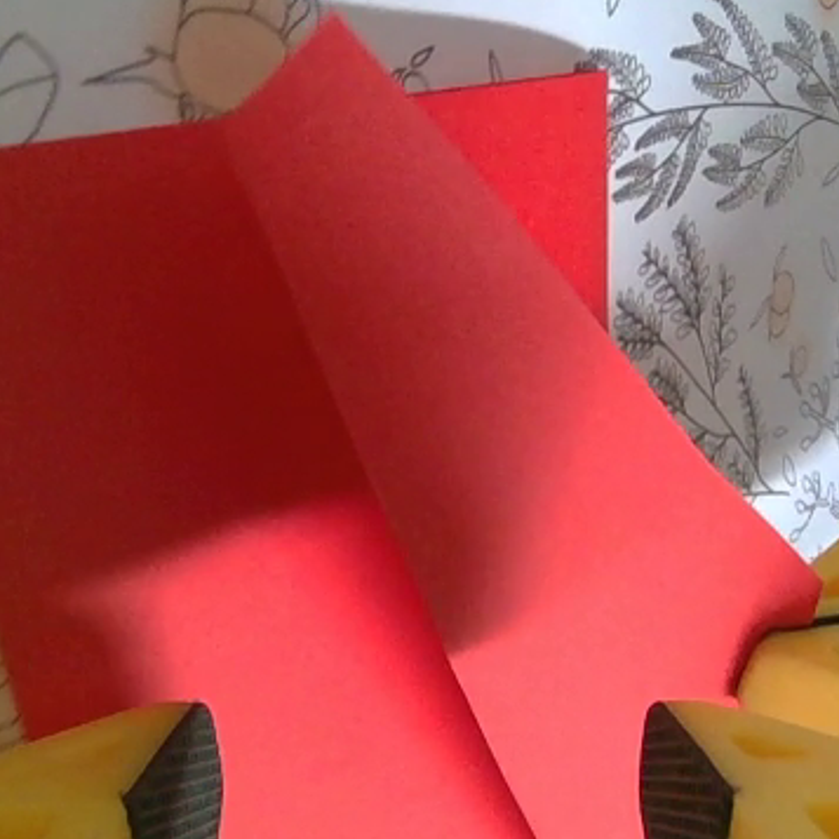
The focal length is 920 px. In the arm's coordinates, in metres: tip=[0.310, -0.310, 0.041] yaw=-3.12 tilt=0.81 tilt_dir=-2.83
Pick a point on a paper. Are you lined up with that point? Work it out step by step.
Paper: pixel (177, 529)
Spot straight below the gripper: (296, 667)
Offset right in the picture ≈ -0.014 m
Offset up in the picture ≈ 0.021 m
Picture right, in the arm's axes = (cos(yaw), sin(yaw)) = (cos(-3.12), sin(-3.12)) = (-1.000, -0.022)
Picture up, in the arm's axes = (-sin(yaw), cos(yaw)) = (0.022, -1.000)
Move = offset right * picture right + offset up * picture up = -0.014 * (-1.000, -0.022) + 0.021 * (0.022, -1.000) = (0.014, -0.021) m
Goal = tip + move = (0.310, -0.310) + (0.014, -0.021) = (0.324, -0.331) m
Distance to move = sqrt(0.014^2 + (-0.021)^2) = 0.025 m
Lined up (within 0.02 m)? 0.025 >= 0.02, so no
